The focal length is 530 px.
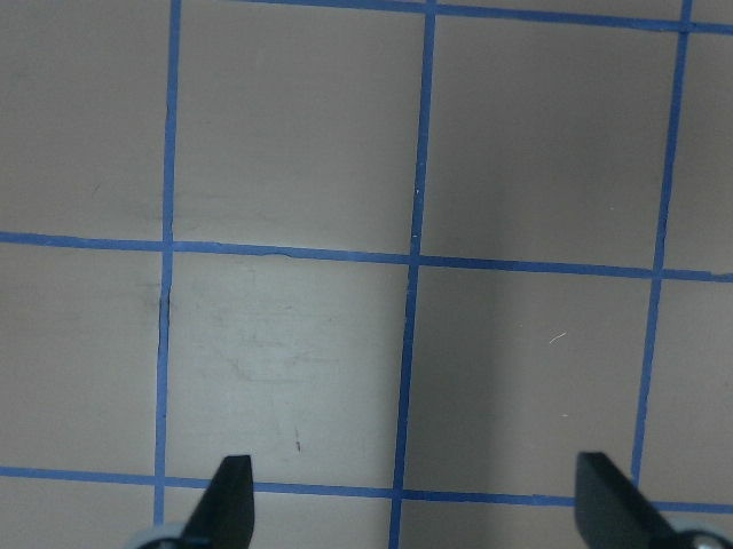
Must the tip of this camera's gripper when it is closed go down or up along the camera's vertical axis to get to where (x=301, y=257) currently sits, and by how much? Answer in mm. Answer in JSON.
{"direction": "up", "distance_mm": 74}

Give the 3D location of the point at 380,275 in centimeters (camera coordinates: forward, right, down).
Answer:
(52.0, 0.9, 0.2)

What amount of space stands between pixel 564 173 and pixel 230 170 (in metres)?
0.323

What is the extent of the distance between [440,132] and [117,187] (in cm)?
31.6

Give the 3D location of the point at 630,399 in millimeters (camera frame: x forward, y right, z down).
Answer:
(533, 261, 128)

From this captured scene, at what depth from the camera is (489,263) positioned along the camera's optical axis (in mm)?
520

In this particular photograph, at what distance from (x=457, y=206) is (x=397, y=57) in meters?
0.152

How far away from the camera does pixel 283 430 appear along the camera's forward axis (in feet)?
1.743

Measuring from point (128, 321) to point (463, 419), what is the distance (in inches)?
13.59

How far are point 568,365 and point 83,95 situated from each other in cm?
54.0

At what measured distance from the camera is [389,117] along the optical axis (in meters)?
0.508

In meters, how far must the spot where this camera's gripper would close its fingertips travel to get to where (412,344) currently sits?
0.367

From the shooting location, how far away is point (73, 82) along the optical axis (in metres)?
0.502

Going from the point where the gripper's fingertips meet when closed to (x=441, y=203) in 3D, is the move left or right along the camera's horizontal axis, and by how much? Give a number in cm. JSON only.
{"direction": "right", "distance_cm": 5.6}

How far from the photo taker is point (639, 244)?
52.1 centimetres

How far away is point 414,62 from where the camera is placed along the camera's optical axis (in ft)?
1.656

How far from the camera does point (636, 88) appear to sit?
0.509 meters

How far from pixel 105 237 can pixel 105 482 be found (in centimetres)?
24.7

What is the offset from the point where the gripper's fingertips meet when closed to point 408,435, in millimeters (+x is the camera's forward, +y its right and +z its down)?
(372, 25, 105)

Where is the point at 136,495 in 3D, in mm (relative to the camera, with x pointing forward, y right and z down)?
(534, -237, 226)

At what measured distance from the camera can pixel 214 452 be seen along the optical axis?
1.745ft

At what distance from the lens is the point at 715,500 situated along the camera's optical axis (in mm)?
542
